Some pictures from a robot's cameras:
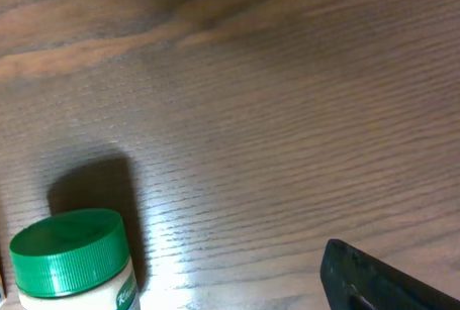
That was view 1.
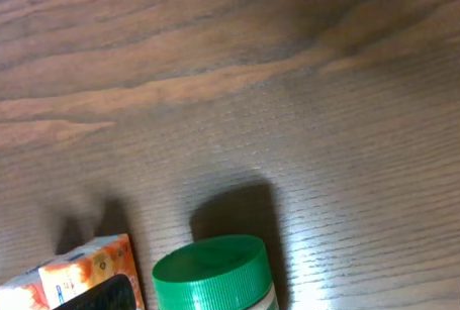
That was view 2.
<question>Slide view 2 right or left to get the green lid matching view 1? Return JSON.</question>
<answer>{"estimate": "left"}</answer>
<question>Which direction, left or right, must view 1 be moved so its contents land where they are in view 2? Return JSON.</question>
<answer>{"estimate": "right"}</answer>
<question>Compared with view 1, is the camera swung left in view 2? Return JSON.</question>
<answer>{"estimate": "yes"}</answer>
